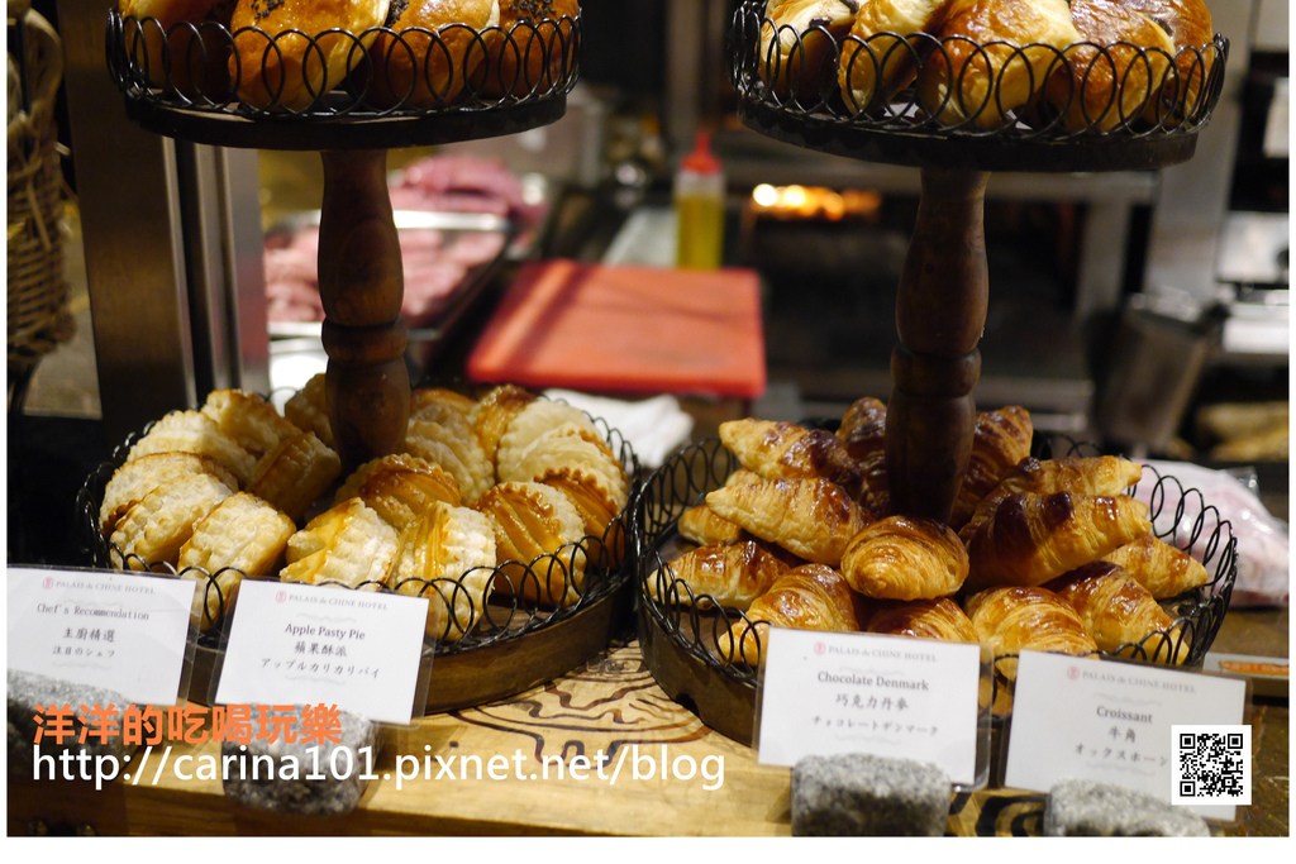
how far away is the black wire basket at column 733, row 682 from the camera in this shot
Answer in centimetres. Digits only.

77.9

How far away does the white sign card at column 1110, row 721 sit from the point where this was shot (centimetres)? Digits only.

72.2

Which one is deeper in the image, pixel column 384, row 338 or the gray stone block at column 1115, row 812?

pixel column 384, row 338

